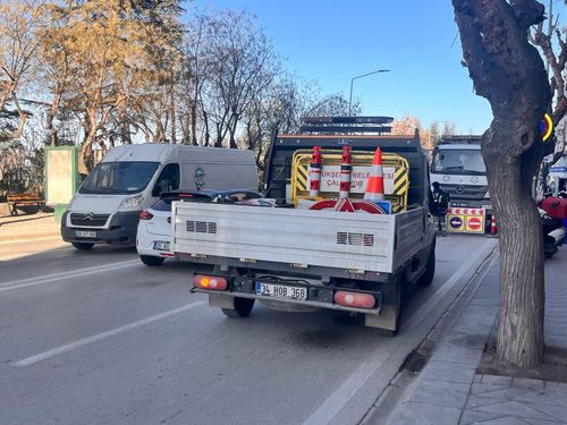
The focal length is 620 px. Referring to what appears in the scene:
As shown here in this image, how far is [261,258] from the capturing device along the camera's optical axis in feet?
20.5

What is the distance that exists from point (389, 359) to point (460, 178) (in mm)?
15608

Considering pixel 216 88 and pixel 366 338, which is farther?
pixel 216 88

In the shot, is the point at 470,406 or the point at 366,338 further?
the point at 366,338

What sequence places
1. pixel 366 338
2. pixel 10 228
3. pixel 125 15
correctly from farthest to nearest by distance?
pixel 125 15, pixel 10 228, pixel 366 338

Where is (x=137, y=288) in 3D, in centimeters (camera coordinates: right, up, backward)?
(-221, -115, -934)

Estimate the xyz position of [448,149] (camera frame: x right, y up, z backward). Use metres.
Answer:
(5.63, 2.17, -21.56)

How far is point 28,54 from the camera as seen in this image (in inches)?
802

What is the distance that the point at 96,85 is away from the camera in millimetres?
23377

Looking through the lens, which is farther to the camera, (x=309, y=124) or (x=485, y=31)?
(x=309, y=124)

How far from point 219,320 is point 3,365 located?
8.56 feet

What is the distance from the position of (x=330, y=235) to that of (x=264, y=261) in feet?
2.48

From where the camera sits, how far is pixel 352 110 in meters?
43.3

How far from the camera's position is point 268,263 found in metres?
6.25

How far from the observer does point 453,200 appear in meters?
20.4

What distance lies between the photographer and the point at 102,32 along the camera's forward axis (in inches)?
859

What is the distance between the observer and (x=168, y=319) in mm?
7396

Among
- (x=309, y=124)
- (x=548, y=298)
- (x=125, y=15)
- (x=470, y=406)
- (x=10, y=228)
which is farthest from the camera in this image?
(x=125, y=15)

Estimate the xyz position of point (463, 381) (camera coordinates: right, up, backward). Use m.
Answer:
(1.52, -1.43, -5.34)

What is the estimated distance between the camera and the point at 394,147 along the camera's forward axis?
942 centimetres

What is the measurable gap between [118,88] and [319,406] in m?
21.5

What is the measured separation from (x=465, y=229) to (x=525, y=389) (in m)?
14.7

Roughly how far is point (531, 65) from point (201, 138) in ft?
102
